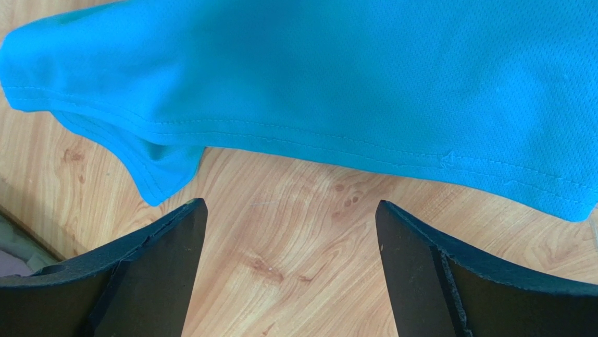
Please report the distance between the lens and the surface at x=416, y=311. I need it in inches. 4.0 inches.
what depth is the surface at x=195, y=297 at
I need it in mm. 288 millimeters.
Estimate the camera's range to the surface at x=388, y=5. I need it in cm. 14.3 centimeters.
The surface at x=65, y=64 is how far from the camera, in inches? 6.3 inches.
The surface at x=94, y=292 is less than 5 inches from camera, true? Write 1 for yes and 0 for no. 1
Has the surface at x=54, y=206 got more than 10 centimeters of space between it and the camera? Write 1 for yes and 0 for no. 1
